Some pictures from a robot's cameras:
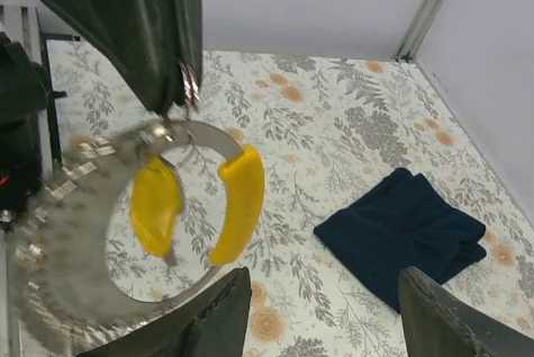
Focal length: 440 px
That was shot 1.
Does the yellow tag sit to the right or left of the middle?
Left
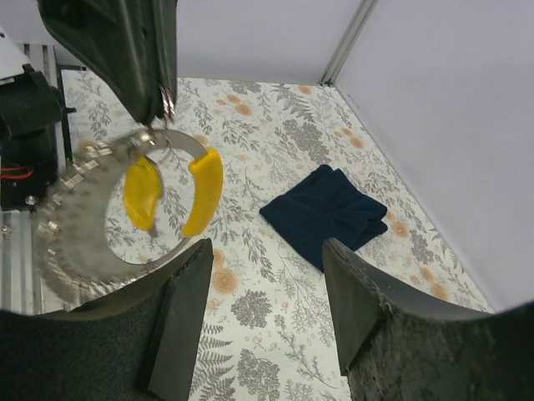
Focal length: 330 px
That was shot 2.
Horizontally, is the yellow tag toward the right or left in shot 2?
Left
